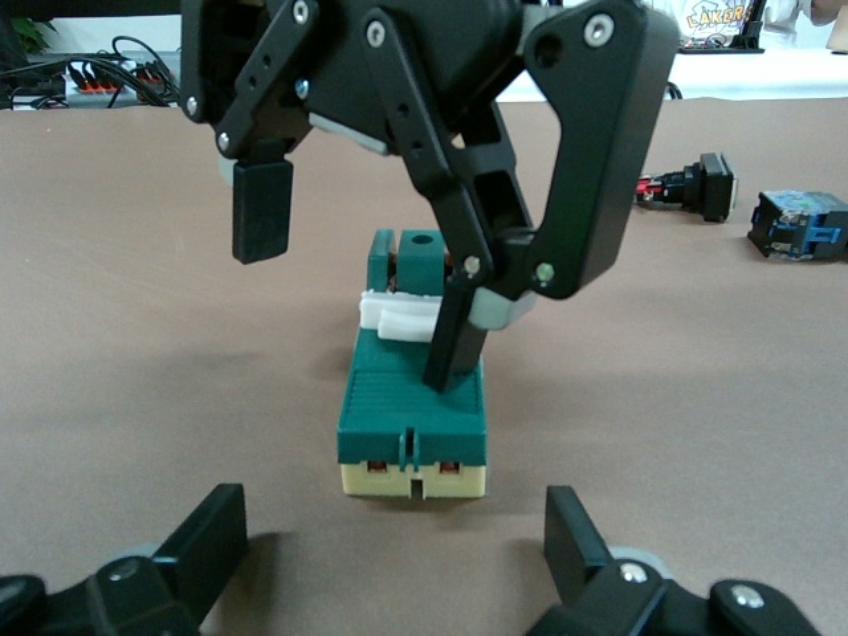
What is the fingertip distance to the switch near <414, 412>? Use cm. 4.0 cm
What's the image-vertical offset of the white lever near <399, 317> from the gripper's line in the wrist camera? Use cm. up: 6.4 cm
